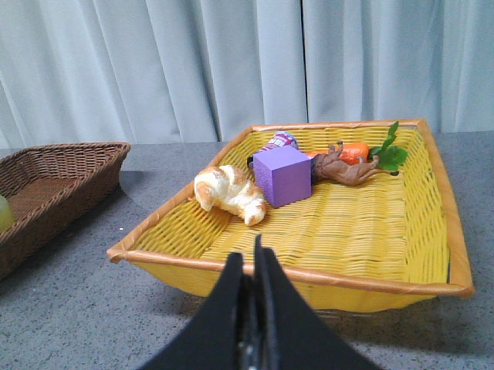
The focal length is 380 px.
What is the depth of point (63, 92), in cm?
87.6
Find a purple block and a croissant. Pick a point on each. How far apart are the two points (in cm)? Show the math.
Purple block: pixel (282, 169), depth ≈ 49.0 cm
Croissant: pixel (224, 186), depth ≈ 46.6 cm
Difference across the image ≈ 7.7 cm
Depth difference = 49.0 − 46.6 = 2.4 cm
Distance = √(difference across the image² + depth difference²) = √(7.7² + 2.4²) = 8.1 cm
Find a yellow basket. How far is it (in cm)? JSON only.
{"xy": [376, 246], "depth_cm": 40.6}
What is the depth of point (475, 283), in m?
0.356
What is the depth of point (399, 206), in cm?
47.3
